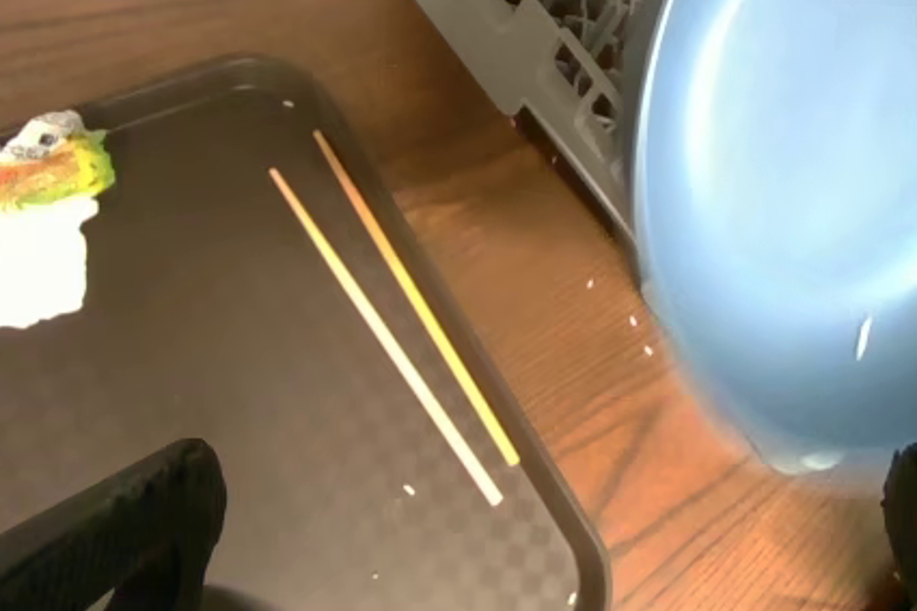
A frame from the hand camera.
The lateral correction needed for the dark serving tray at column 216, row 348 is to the left.
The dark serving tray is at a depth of 15.2 in.
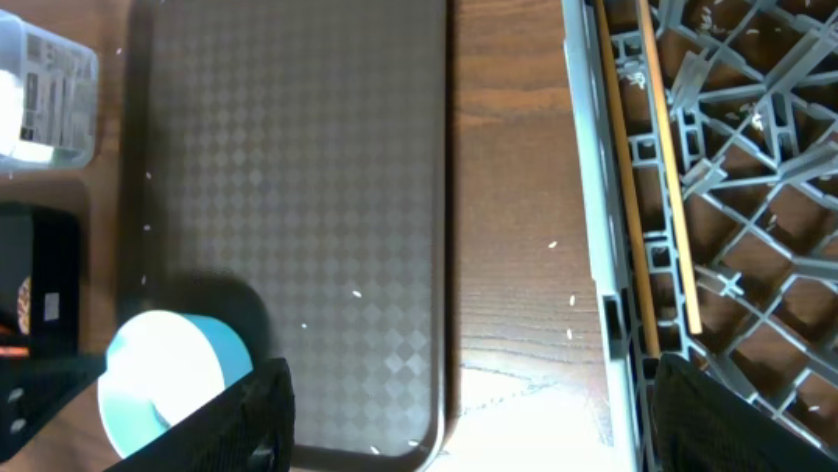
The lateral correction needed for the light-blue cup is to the left.
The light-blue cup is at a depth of 16.3 in.
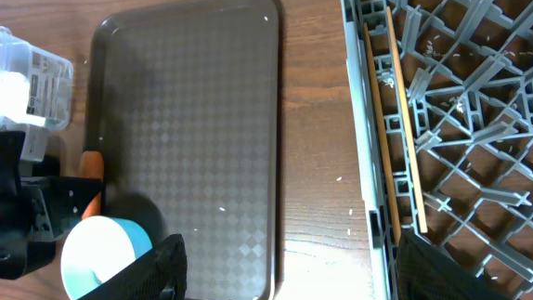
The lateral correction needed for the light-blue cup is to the left.
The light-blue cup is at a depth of 16.3 in.
